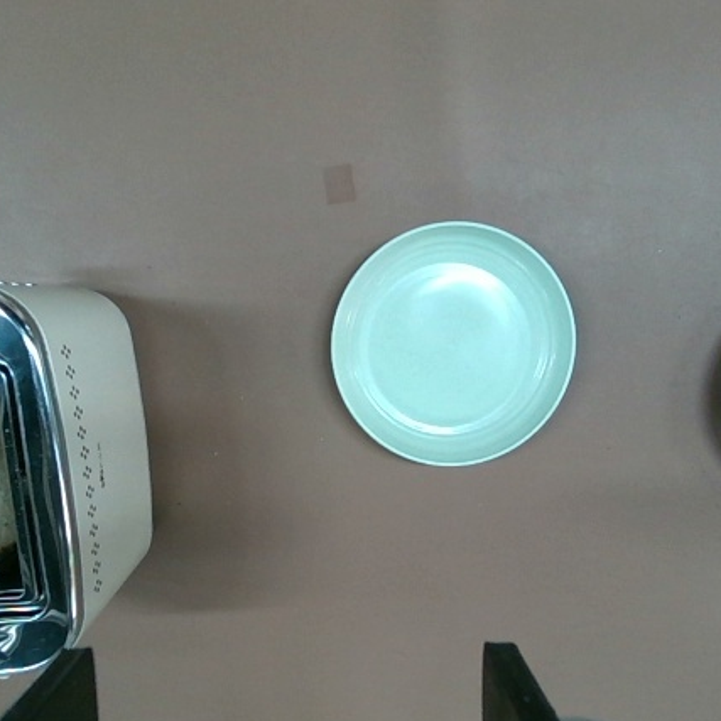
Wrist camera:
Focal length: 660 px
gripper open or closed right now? Open
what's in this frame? A round mint-green plate sits on a grey-brown surface, with part of a white and chrome toaster at the left and dark gripper fingers at the bottom edge.
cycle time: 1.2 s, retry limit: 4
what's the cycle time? The cycle time is 1.2 s.
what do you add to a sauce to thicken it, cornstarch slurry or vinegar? Cornstarch slurry
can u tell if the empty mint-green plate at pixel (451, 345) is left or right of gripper right
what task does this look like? Possibly moving toast to a plate
